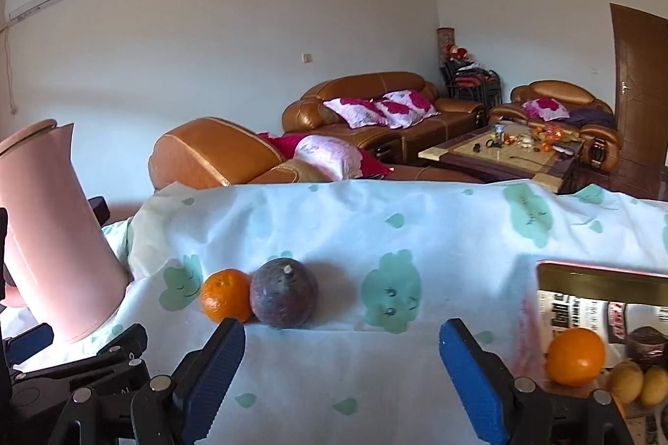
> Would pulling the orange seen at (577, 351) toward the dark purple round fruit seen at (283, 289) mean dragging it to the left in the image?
yes
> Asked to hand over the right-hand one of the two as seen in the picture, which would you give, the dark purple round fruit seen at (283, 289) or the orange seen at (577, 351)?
the orange
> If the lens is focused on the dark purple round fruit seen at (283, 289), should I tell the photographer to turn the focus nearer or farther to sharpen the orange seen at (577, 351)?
nearer
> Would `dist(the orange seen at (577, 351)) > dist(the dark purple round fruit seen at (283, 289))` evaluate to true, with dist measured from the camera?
no
